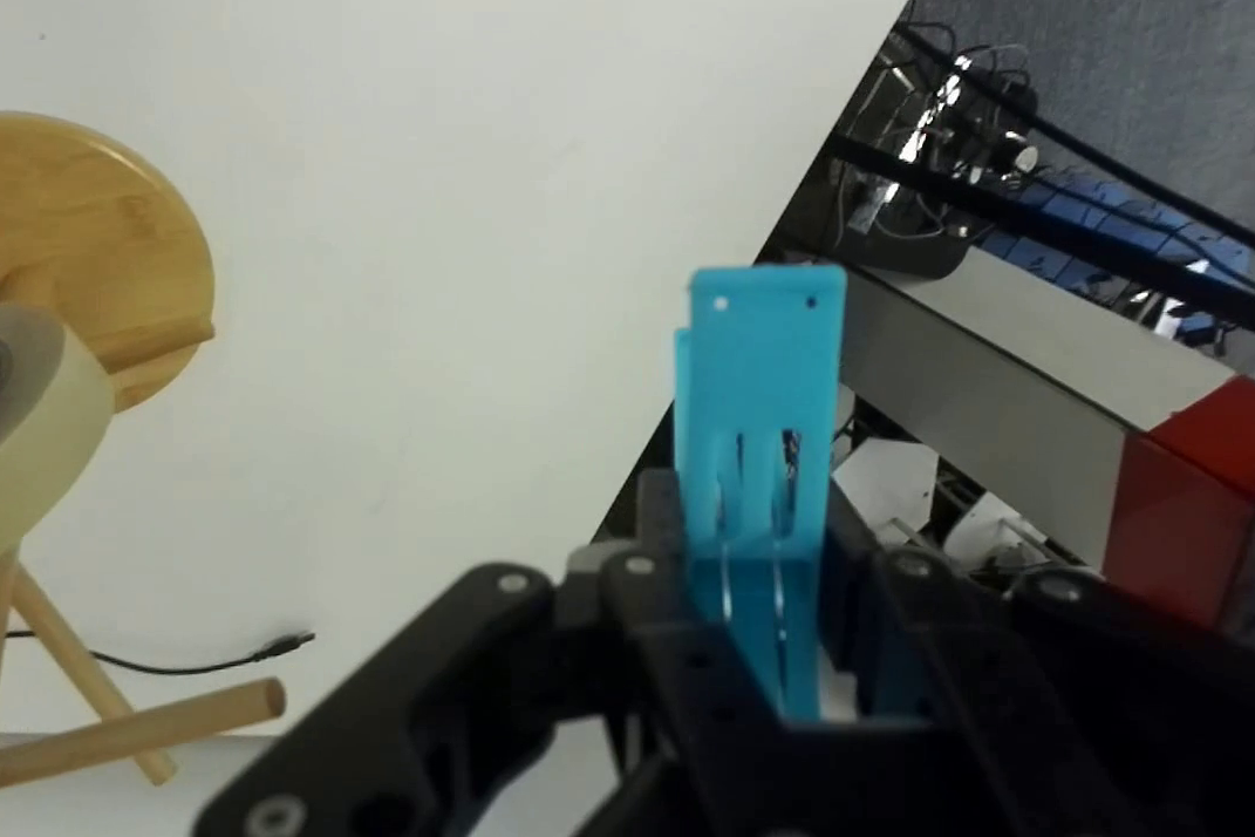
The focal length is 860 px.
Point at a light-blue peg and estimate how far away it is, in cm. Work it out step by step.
Location: (765, 399)
Edge pixels: (679, 485), (827, 494)
Size in pixels = sqrt((827 - 679)^2 + (494 - 485)^2) = 148 px
Actual size ≈ 2.4 cm
Depth = focal length * actual size / size in pixels = 860 * 2.4 / 148 = 13.9 cm
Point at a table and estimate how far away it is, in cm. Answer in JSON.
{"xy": [403, 285], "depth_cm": 50.7}
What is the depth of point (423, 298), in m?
0.516
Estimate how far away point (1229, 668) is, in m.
0.102
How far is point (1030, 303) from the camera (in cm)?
108.7
